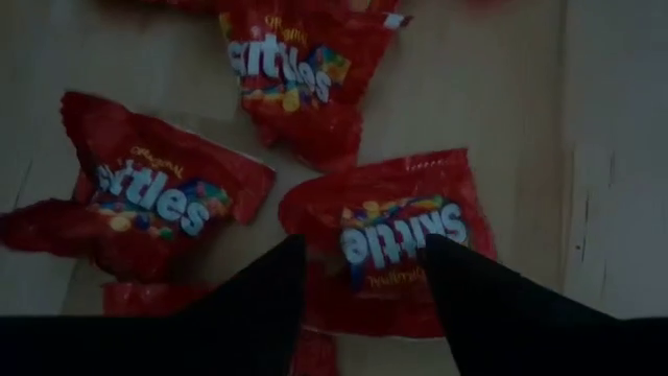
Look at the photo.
Prompt: Can you see if the small shiny red candy packet near (307, 47) is left of the fingertips?
Response: yes

Prompt: What's the distance to the small shiny red candy packet near (307, 47) from the camera position? A rough figure will do. Use a full sentence.
Response: Measured from the camera, the small shiny red candy packet near (307, 47) is 0.12 meters away.

Prompt: camera image wise should i go up or down to be aiming at the small shiny red candy packet near (307, 47)
Use a full sentence.
Response: For pointing at the small shiny red candy packet near (307, 47), the required shift in the wrist image is up.

